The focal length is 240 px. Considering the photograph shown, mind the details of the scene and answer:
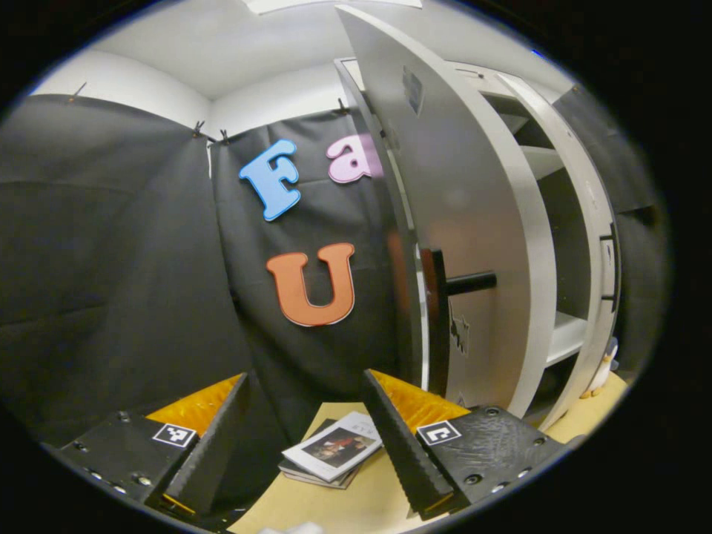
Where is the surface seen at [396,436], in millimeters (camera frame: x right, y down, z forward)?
(22, 78, 74)

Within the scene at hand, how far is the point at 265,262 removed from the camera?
0.841m

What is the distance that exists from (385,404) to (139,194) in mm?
808

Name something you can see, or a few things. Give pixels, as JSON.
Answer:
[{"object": "penguin", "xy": [604, 367]}]

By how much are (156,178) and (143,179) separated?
52 mm

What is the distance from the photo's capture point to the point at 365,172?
807mm

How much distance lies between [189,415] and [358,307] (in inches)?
30.68

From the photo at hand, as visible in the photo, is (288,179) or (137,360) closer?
(137,360)

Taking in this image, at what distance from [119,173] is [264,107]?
3.829 ft

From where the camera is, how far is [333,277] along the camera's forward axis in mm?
835

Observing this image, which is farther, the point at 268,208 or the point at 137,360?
the point at 268,208

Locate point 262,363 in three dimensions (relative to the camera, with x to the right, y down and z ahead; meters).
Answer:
(-0.370, 0.454, 0.845)

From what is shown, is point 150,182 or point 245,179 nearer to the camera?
point 150,182

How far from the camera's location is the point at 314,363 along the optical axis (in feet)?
2.776

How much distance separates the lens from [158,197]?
0.524 m

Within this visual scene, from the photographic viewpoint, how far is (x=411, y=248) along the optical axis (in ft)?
1.014

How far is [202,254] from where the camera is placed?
2.261ft

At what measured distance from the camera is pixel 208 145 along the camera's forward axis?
2.585 feet
